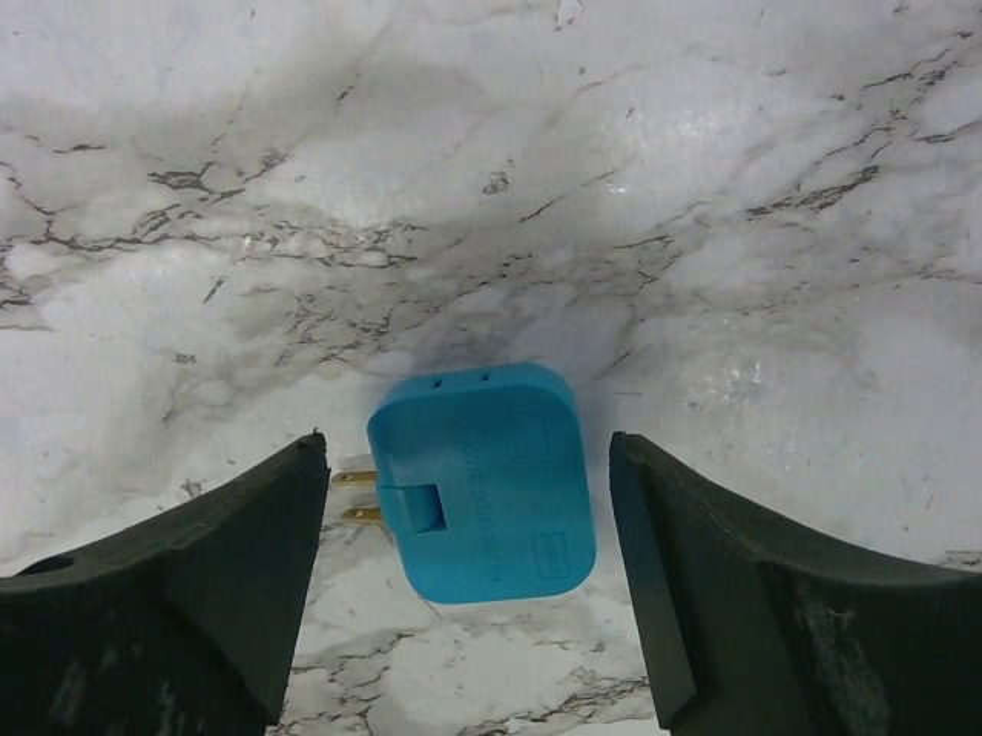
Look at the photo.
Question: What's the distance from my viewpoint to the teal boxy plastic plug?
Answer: 15.5 cm

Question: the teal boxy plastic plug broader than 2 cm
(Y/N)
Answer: Y

